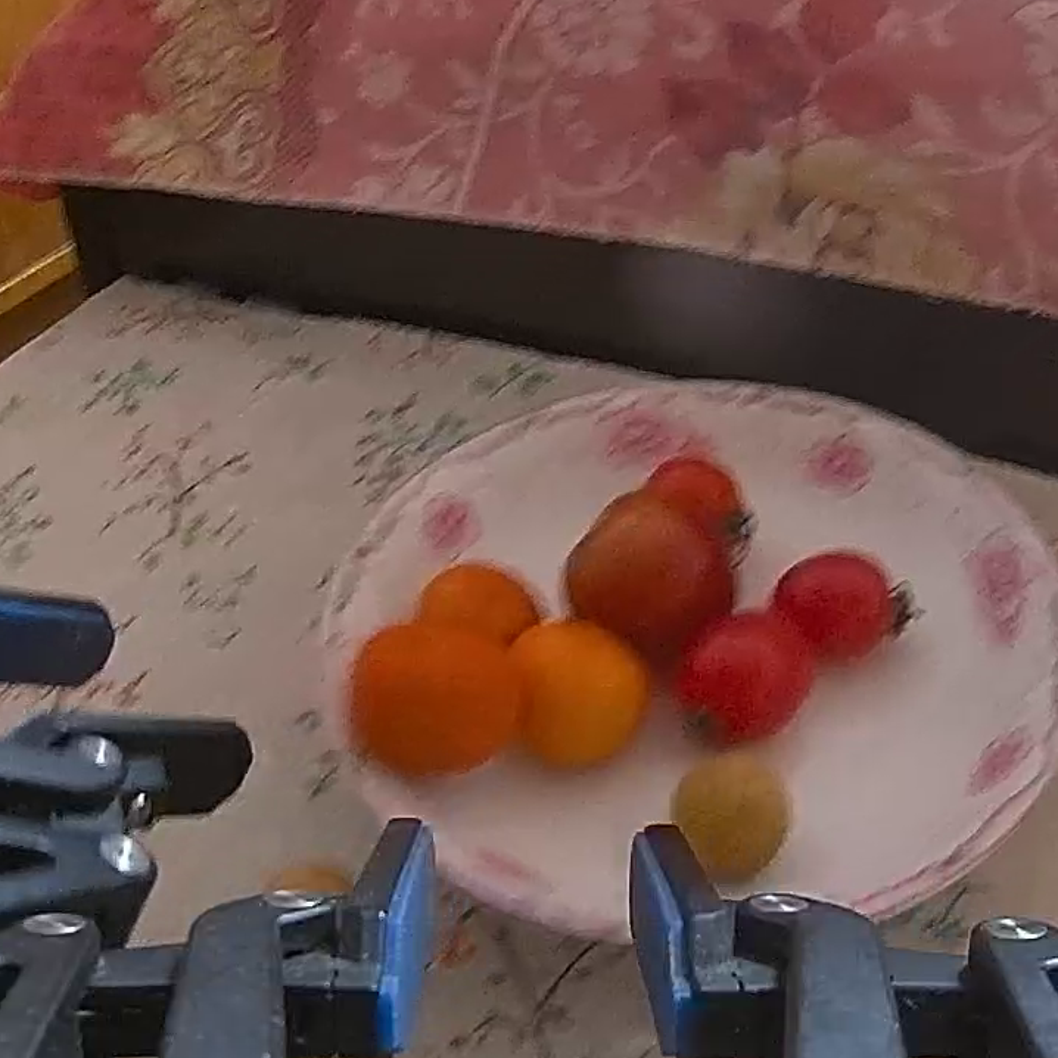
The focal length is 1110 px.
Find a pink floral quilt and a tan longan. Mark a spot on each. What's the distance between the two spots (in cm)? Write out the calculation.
Pink floral quilt: pixel (962, 115), depth ≈ 28.6 cm
Tan longan: pixel (731, 815), depth ≈ 22.2 cm
Offset in the image plane ≈ 20.6 cm
Depth offset = 28.6 - 22.2 = 6.4 cm
Total distance = √(offset in the image plane² + depth offset²) = √(20.6² + 6.4²) = 21.6 cm
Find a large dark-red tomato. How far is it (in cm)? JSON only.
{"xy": [647, 557], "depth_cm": 25.9}
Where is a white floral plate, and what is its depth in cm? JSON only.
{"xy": [1007, 529], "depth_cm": 26.5}
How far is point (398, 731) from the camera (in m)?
0.23
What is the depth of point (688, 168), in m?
0.33
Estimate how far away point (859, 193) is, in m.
0.31
